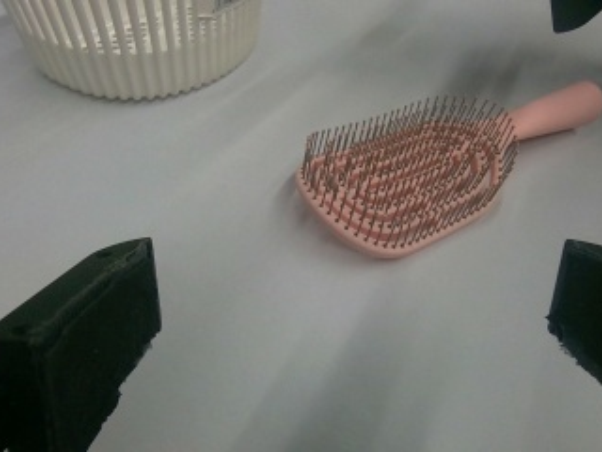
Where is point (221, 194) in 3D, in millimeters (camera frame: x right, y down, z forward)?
(-40, -15, 205)

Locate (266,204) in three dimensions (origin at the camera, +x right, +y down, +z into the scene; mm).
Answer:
(-17, -11, 205)

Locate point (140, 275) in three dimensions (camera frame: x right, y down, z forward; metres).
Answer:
(-0.033, 0.010, 0.085)

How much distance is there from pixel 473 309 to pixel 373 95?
162 millimetres

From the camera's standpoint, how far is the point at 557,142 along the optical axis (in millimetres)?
268

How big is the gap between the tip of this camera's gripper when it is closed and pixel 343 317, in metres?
0.065

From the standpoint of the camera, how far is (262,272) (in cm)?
18.1

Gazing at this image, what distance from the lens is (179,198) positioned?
20.1 centimetres

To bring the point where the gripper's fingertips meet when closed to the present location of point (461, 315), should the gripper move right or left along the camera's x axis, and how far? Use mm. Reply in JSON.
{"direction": "right", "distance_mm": 57}

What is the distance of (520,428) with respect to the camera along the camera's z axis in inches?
5.87

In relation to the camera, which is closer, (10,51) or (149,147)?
(149,147)

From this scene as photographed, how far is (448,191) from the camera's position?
8.18 inches

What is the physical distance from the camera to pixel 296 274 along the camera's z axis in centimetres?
18.1

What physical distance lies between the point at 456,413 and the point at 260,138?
16.8cm

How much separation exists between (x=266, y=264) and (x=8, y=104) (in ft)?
0.570

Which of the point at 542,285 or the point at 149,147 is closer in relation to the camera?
the point at 542,285

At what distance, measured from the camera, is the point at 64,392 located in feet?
0.207

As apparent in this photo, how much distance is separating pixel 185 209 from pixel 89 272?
0.123m

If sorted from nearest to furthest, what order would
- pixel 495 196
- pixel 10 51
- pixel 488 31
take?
pixel 495 196
pixel 10 51
pixel 488 31

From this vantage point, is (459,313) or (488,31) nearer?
(459,313)

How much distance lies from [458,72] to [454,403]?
252mm

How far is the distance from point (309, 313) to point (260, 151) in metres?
0.101

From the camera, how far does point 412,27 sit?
0.349 metres

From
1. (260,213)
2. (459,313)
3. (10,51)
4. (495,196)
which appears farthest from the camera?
(10,51)

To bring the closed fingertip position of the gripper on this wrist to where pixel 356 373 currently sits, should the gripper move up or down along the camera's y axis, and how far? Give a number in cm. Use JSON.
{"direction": "down", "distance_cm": 4.9}

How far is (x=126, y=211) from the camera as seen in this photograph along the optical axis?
0.634ft

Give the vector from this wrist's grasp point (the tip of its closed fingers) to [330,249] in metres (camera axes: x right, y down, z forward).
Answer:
(-0.001, 0.003, 0.079)
